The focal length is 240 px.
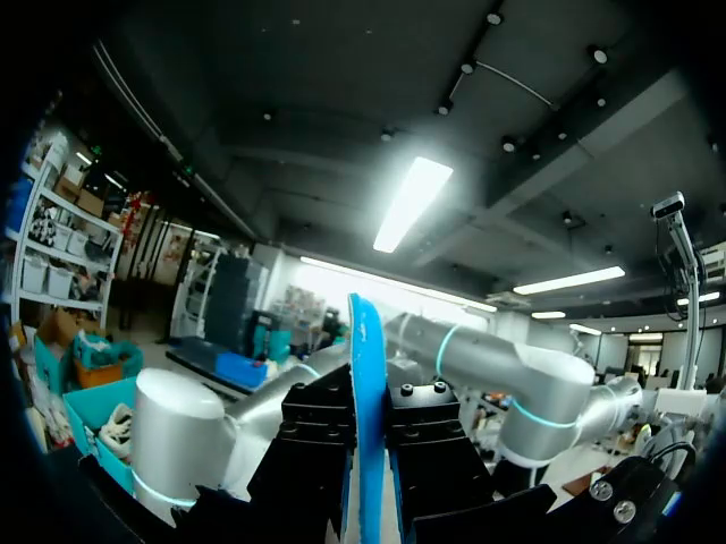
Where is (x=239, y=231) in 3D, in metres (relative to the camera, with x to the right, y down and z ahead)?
(-2.642, -0.953, 4.316)

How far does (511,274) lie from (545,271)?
0.716 meters

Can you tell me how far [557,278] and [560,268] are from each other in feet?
0.886

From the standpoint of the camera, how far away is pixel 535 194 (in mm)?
1718

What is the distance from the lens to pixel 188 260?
3.272 meters

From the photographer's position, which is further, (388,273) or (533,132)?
(388,273)

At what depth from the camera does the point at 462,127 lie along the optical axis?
170.1cm

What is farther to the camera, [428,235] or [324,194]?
[428,235]

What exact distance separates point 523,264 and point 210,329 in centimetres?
432.0

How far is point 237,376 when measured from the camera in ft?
4.073

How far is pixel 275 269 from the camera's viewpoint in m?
4.587

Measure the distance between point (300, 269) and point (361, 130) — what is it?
10.644 ft

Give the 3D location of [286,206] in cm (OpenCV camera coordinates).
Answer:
(-143.8, -123.9, 384.3)

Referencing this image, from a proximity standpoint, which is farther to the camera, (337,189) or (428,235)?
(428,235)

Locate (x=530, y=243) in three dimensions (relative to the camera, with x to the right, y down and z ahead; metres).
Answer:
(2.223, -0.492, 2.767)

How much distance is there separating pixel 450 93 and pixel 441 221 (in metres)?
1.969

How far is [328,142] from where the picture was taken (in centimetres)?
233.8

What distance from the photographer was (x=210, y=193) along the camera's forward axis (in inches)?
116.79

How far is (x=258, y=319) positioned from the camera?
5.904 ft

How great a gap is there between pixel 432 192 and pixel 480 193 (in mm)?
939

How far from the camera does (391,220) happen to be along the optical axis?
2.488 m

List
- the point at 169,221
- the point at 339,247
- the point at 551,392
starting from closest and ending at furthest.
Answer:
1. the point at 551,392
2. the point at 169,221
3. the point at 339,247

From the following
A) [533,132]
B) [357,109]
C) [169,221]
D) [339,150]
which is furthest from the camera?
[169,221]
